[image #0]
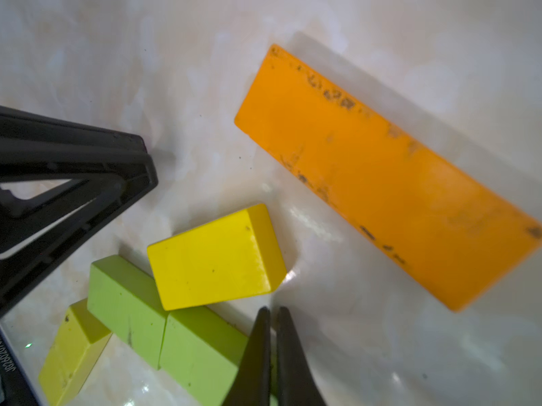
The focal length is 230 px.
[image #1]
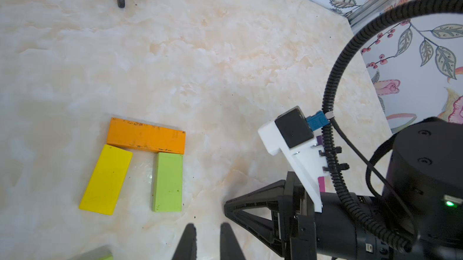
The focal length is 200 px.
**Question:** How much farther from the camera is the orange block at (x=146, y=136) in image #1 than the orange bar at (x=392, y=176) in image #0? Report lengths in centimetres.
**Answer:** 16.2

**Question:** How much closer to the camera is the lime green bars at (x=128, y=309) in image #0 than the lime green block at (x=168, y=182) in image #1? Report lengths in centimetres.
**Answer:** 10.2

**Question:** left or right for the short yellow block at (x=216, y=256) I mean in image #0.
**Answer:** left

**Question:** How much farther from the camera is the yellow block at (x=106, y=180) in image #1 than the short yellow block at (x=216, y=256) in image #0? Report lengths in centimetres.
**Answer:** 10.3

